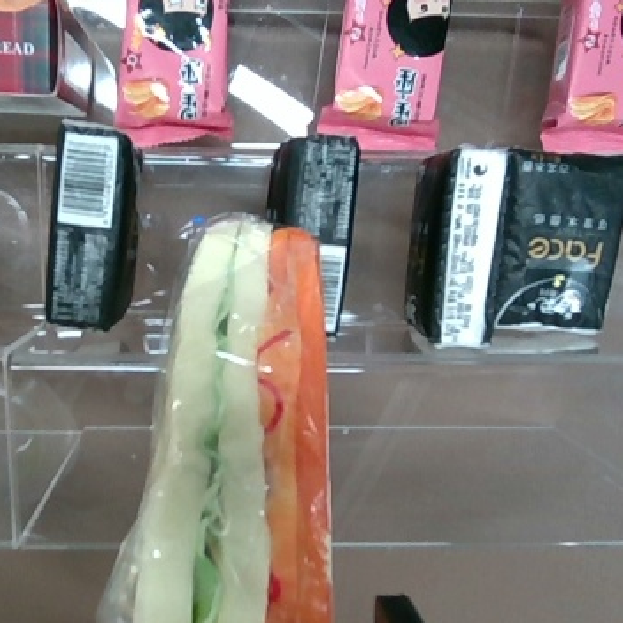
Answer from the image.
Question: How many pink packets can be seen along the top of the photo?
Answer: Three.

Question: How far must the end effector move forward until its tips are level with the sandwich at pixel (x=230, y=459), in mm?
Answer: 37 millimetres

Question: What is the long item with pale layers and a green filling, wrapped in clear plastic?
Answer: It looks like a packaged sandwich.

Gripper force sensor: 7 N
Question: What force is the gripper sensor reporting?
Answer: The gripper force sensor reports 7 N.

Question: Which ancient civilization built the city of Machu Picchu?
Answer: Machu Picchu was built by the Inca.

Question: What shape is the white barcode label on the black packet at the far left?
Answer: Rectangular.

